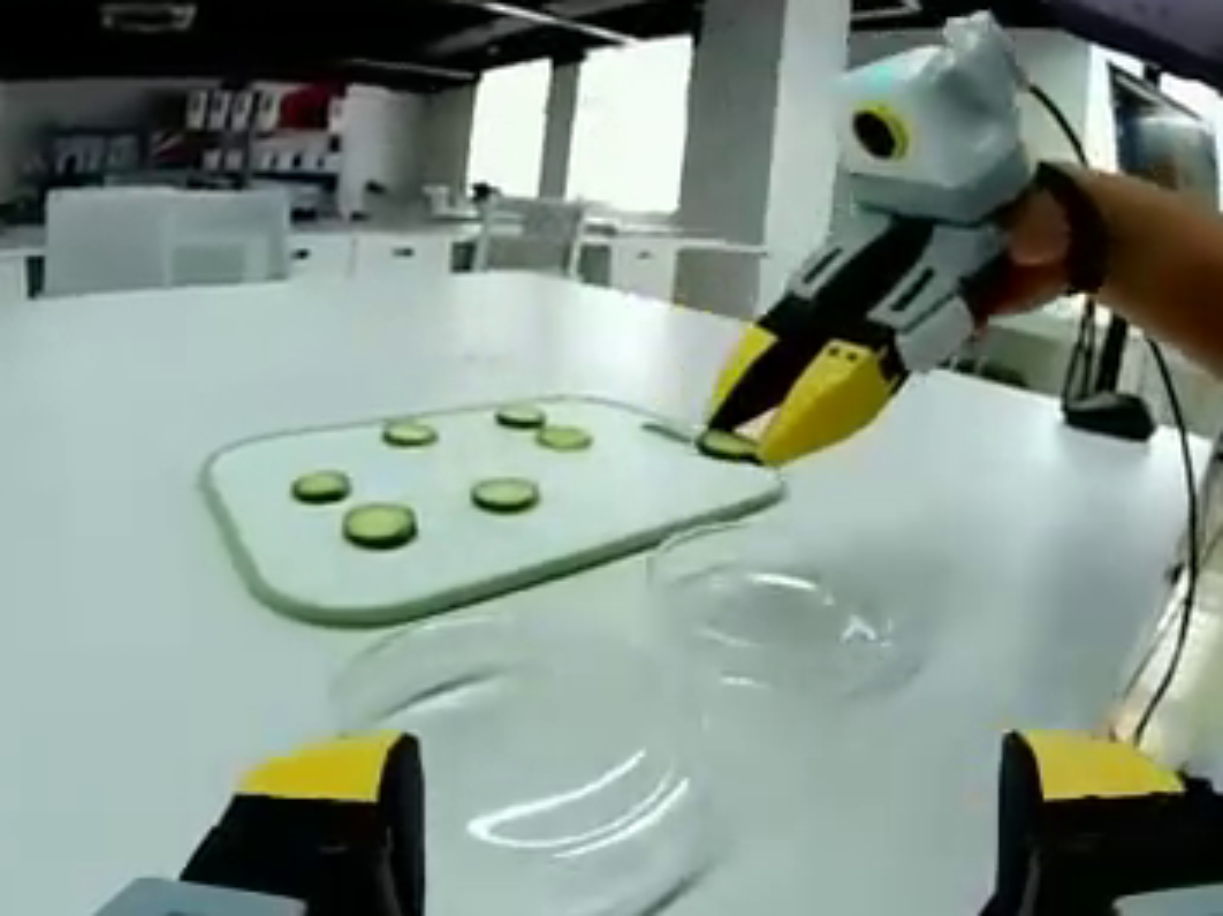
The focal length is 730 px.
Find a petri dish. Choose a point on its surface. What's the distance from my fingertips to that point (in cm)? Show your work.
Where the fingertips would meet: at (694, 666), depth ≈ 12.4 cm
Petri dish: at (772, 610), depth ≈ 27.7 cm
Ahead = object depth − fingertip depth = 27.7 − 12.4 = 15.3 cm
Right of the fingertips ≈ 2.7 cm
Down from the fingertips ≈ 3.8 cm
Total distance = √(ahead² + right² + down²) = √(15.3² + 2.7² + 3.8²) = 16.0 cm
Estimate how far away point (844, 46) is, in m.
4.633
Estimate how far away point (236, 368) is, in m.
0.513
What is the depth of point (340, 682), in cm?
19.4
